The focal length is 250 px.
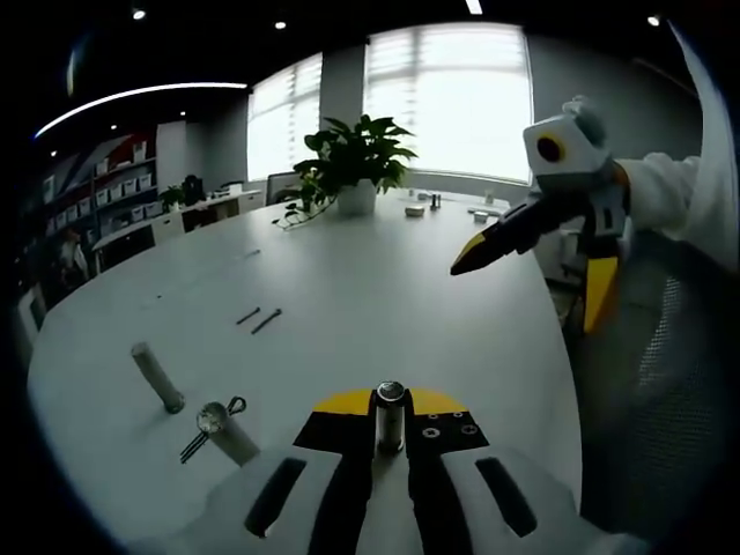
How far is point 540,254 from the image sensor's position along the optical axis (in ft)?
6.763

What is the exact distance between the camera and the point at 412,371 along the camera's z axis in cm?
20.3

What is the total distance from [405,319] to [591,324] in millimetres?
205

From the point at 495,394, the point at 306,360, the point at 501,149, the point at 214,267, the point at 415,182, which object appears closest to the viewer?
the point at 495,394

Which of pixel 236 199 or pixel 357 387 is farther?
pixel 236 199

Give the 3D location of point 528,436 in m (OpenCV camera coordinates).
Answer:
(0.106, 0.114, 0.132)

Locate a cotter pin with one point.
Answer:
(235, 407)

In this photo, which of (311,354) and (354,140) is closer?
(311,354)

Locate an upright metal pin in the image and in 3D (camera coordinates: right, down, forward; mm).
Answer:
[391,405], at (2, 60, 110)

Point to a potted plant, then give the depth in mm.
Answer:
[353, 156], 709 mm

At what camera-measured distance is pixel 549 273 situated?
2.067m

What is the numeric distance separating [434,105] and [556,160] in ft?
8.149

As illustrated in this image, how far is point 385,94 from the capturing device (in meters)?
2.078

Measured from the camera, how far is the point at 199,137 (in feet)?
11.224

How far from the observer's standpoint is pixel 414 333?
253mm

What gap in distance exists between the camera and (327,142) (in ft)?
2.356

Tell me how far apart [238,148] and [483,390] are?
195.86 inches

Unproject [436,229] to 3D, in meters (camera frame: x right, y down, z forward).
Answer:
(0.139, -0.148, 0.662)

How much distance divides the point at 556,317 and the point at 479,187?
217.6cm

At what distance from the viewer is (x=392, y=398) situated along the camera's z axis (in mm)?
110
